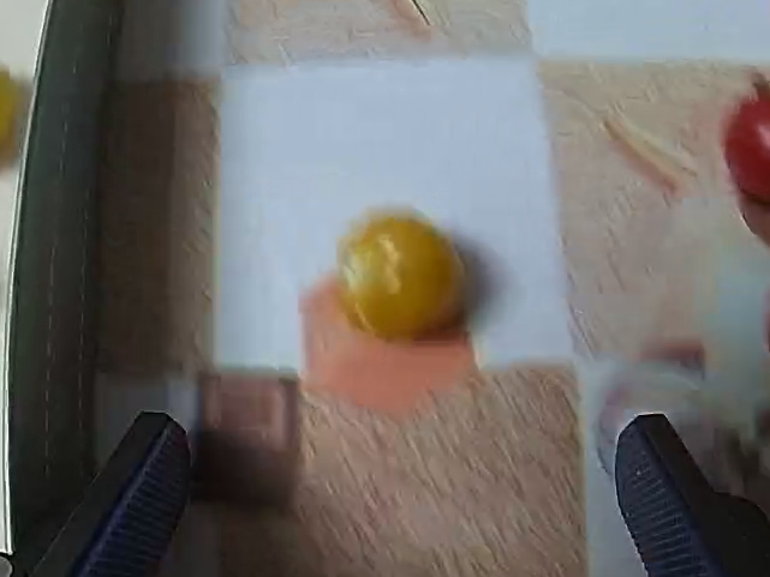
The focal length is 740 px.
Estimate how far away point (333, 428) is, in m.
0.129
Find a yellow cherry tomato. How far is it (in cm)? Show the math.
Pixel: (400, 276)
Opposite edges: (334, 279), (469, 272)
Span in pixels = √((469 − 334)² + (279 − 272)²) = 135 px
Real span ≈ 2.3 cm
Distance = focal length × real span / span in pixels = 740 × 2.3 / 135 = 12.6 cm
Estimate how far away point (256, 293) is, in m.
0.137
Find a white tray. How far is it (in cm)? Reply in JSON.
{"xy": [52, 82], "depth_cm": 11.6}
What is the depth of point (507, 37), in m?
0.156
